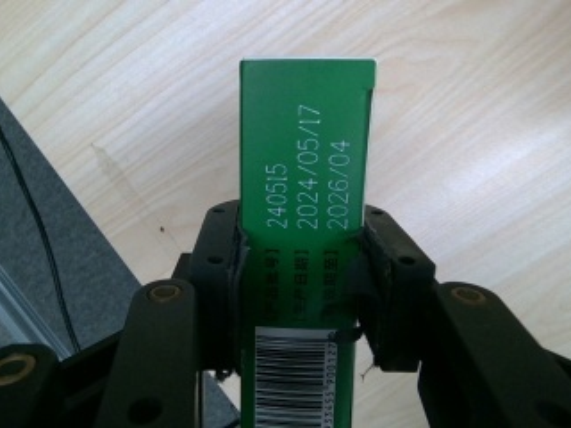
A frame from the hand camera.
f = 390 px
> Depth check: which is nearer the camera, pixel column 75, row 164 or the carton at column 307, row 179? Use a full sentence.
Between the carton at column 307, row 179 and pixel column 75, row 164, the nearer to the camera turns out to be the carton at column 307, row 179.
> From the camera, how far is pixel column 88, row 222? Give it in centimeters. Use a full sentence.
The distance from the camera to pixel column 88, row 222 is 89.8 cm.
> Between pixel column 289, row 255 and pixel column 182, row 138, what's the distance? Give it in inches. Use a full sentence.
distance from pixel column 289, row 255 to pixel column 182, row 138 is roughly 6.5 in
